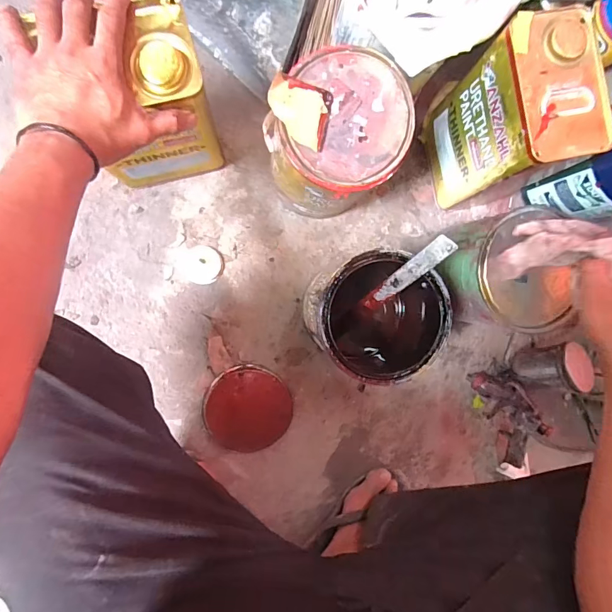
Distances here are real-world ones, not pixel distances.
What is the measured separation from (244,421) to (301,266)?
26.8 cm

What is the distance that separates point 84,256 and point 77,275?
0.101 ft

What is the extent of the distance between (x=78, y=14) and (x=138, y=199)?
0.29 metres

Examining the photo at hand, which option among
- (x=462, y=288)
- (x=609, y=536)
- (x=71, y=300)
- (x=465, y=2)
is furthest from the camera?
(x=71, y=300)

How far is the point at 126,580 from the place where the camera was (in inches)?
12.16

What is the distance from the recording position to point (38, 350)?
0.26 m

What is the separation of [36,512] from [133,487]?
0.07 m

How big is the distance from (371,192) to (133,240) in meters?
0.39

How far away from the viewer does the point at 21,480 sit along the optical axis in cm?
28.7

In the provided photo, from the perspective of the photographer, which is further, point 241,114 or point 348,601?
point 241,114

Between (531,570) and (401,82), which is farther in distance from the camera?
(401,82)

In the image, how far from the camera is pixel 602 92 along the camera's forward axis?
1.445ft

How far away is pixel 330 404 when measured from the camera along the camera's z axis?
67.9 centimetres

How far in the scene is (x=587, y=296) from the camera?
1.329 ft

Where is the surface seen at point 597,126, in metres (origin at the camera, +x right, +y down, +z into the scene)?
(0.324, -0.200, 0.446)

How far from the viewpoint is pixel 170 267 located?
2.085 ft

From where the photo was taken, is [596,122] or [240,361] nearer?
[596,122]

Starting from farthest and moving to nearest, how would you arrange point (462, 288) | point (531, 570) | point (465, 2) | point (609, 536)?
point (462, 288) > point (465, 2) > point (531, 570) > point (609, 536)

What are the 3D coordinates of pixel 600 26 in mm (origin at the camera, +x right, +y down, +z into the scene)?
(422, -401, 575)

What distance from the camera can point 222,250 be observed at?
64.2cm

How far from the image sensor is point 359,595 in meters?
0.35

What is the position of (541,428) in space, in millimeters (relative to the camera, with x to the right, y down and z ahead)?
(364, 189, 621)

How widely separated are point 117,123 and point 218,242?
286 mm
